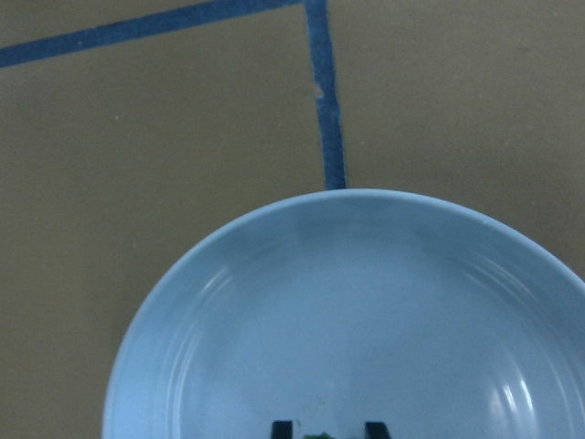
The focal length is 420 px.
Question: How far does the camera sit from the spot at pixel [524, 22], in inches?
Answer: 6.5 inches.

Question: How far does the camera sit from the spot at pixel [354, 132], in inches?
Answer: 7.0 inches.

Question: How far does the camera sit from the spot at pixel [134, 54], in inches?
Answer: 7.7 inches.

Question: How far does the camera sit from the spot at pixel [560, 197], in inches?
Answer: 6.4 inches.

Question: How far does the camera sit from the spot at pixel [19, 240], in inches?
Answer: 8.1 inches.

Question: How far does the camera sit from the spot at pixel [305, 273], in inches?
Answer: 6.9 inches.

